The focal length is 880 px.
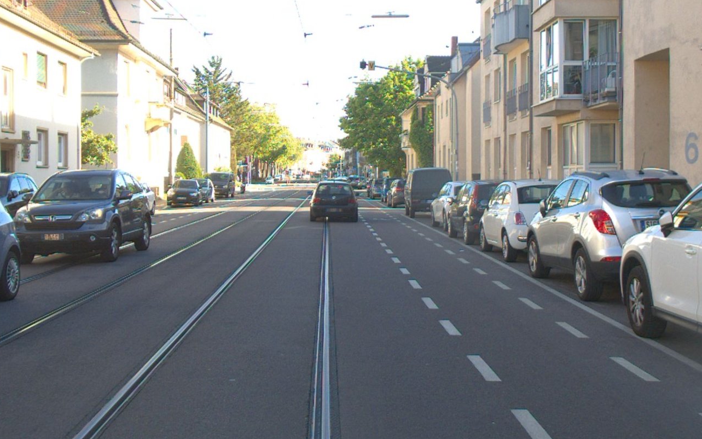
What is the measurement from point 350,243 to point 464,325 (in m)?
11.4

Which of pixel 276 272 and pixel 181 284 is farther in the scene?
pixel 276 272

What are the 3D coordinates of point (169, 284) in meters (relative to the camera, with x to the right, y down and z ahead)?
(-2.61, 0.88, 12.70)

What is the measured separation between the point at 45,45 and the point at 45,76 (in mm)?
1233

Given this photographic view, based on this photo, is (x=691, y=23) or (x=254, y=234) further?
(x=254, y=234)

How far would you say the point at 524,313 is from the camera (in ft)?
34.2

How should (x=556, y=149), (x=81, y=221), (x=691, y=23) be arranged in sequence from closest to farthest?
(x=81, y=221) < (x=691, y=23) < (x=556, y=149)

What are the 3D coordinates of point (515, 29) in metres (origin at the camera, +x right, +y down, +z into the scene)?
(5.67, -6.22, 30.24)

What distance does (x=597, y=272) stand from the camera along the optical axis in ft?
37.7

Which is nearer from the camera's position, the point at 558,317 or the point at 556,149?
the point at 558,317

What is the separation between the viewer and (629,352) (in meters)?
8.20

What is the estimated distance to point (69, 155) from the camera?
38.3m

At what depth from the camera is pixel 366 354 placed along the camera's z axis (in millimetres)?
7785

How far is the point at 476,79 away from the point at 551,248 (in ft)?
112

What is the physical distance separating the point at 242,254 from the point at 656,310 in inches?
396

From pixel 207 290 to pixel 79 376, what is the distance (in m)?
5.11

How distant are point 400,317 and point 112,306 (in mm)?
3345

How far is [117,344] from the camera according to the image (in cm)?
813

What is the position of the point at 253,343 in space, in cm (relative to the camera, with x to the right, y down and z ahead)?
(-90, 108, 816)

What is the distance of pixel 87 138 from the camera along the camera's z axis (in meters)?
44.0

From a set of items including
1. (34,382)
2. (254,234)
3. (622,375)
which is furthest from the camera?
(254,234)

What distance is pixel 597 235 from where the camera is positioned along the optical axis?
448 inches

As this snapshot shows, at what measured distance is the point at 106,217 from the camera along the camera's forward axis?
15.8 meters
